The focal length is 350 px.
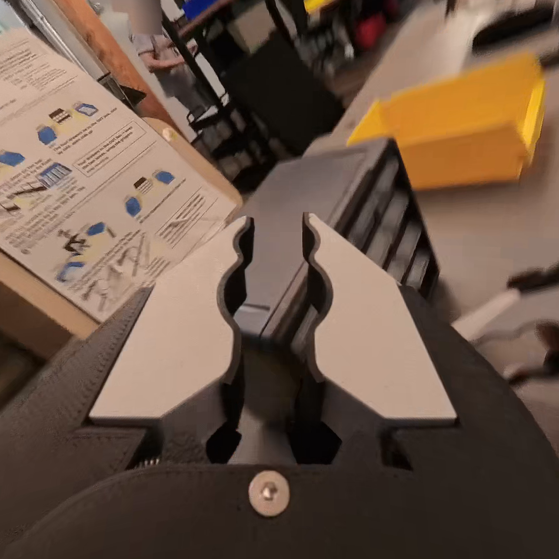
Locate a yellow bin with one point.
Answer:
(459, 126)

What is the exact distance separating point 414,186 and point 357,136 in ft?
0.52

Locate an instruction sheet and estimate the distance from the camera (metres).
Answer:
(44, 171), 0.470 metres

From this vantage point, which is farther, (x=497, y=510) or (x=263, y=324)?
(x=263, y=324)

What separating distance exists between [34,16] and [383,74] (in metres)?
4.49

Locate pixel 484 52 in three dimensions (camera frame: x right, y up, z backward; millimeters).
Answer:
(588, 653, -946)

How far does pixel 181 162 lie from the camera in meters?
0.58

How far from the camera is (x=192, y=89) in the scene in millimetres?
3363

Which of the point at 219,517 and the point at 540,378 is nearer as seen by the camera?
the point at 219,517

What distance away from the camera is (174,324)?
3.35 inches

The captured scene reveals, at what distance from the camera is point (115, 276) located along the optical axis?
0.49 meters

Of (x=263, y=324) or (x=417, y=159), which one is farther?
(x=417, y=159)

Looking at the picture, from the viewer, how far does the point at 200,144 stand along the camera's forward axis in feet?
13.38

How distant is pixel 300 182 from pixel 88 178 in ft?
1.06

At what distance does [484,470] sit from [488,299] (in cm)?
41.4

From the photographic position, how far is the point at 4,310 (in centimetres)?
230.9

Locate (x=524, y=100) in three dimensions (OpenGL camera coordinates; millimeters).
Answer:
(432, 320, -591)

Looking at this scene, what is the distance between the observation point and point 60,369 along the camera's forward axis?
0.08m

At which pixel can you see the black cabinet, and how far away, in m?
(292, 190), 0.372 m

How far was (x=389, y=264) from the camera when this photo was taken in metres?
0.38
